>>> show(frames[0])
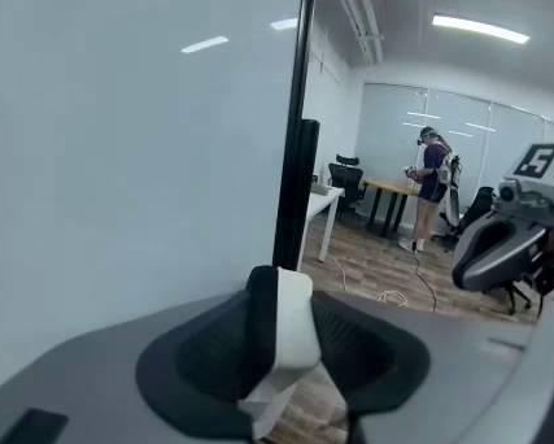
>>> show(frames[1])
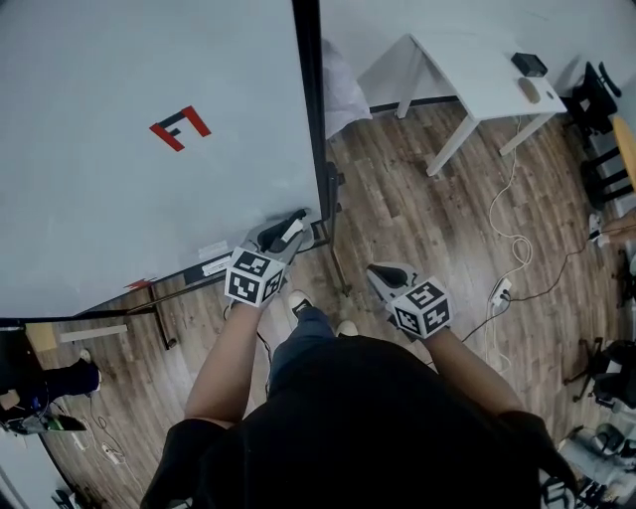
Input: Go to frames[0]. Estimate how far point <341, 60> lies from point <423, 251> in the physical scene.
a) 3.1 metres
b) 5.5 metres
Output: a
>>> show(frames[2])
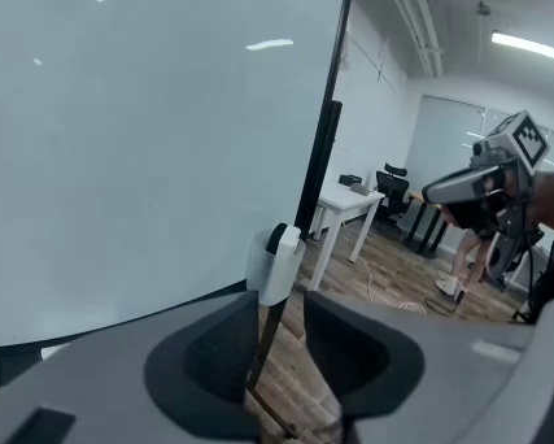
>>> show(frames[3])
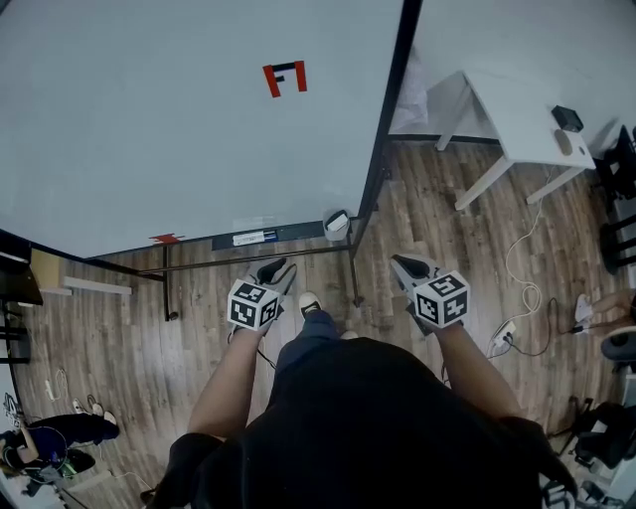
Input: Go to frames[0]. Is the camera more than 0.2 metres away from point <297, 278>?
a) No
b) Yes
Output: a
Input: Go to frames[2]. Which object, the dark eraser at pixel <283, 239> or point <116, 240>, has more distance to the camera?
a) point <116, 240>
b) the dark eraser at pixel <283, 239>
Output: b
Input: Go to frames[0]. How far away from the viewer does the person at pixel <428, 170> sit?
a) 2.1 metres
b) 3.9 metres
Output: a
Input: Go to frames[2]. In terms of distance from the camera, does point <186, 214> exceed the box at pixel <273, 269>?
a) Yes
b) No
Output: b
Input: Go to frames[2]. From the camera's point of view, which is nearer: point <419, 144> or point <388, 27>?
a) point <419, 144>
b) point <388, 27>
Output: b
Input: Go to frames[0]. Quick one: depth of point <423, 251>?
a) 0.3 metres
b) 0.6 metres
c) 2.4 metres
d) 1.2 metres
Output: c
